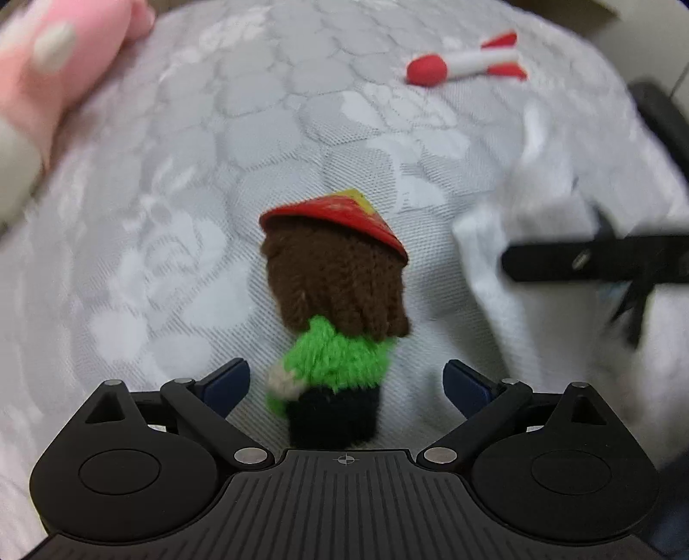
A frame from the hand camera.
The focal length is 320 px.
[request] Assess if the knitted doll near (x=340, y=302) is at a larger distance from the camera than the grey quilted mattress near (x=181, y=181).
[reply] No
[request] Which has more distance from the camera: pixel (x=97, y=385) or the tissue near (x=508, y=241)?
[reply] The more distant is pixel (x=97, y=385).
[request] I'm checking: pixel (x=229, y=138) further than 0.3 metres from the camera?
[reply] No
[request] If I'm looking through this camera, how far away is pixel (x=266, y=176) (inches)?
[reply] Its depth is about 8.5 inches.
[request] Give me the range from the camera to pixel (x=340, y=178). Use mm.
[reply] Its depth is about 216 millimetres.
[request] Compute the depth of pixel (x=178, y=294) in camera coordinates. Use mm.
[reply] 180 millimetres or so.
